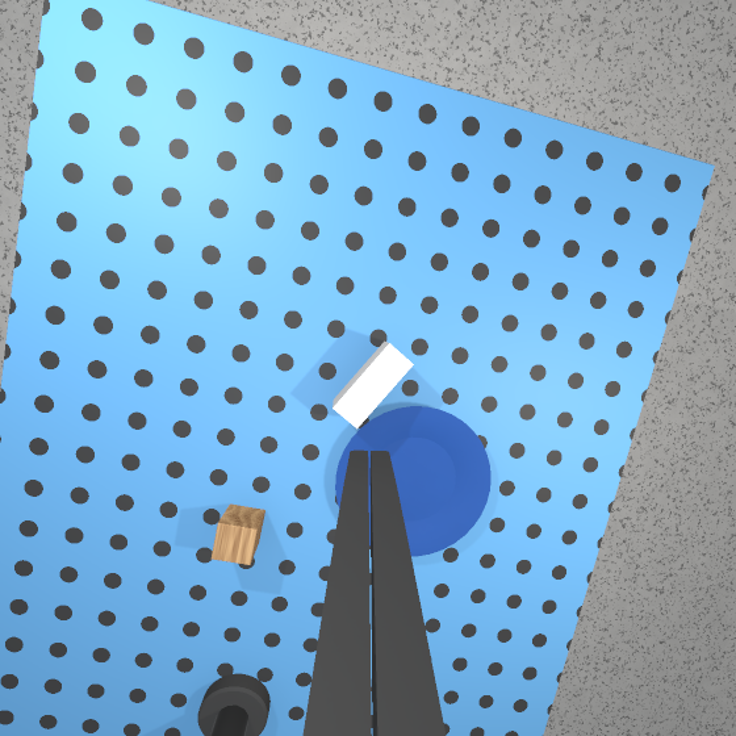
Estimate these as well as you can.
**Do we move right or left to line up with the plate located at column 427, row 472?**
right

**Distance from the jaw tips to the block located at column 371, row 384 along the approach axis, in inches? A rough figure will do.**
around 9in

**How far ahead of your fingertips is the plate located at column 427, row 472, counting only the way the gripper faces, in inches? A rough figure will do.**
around 9in

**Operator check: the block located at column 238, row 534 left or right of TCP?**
left

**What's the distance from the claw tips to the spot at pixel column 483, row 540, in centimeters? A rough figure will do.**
around 42cm

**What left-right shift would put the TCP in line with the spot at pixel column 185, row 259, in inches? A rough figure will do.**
left: 8in

